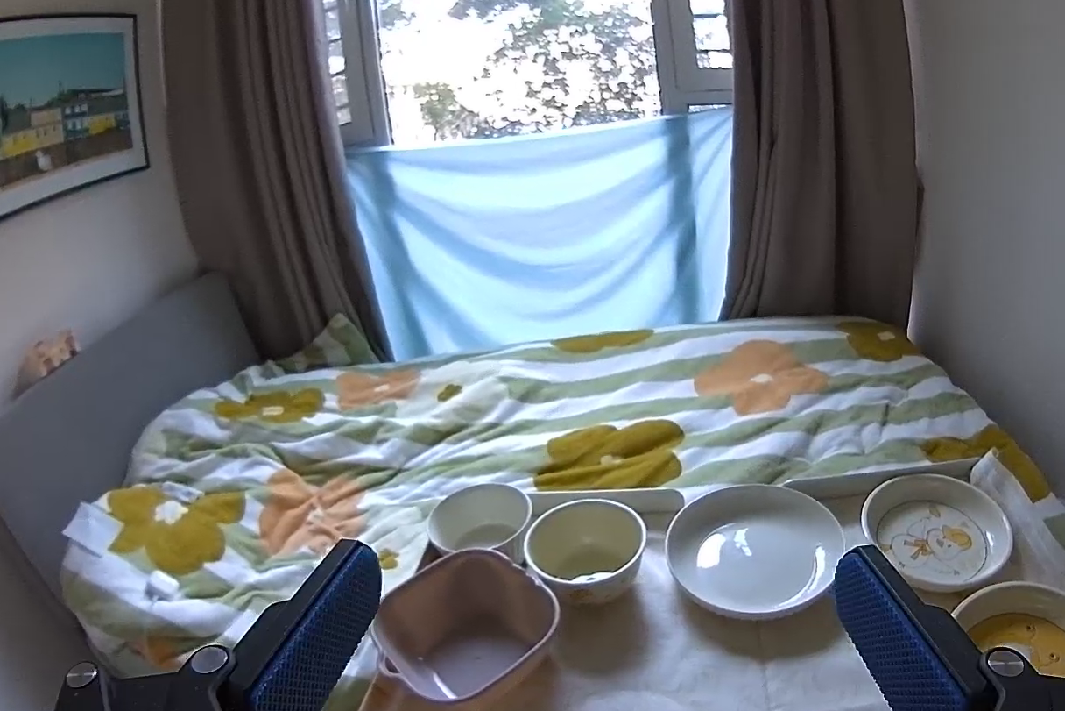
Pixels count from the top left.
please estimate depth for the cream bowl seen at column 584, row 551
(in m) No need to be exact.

Roughly 0.51 metres.

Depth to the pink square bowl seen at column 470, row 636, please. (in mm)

Somewhere near 452 millimetres.

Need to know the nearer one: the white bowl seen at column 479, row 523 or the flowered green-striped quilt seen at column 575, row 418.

Looks like the white bowl.

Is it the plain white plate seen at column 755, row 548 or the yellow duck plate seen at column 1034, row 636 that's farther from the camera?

The plain white plate is further.

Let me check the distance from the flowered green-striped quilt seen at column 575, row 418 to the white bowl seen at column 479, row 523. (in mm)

Somewhere around 569 millimetres.

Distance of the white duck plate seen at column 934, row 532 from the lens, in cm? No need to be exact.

The white duck plate seen at column 934, row 532 sits about 49 centimetres away.

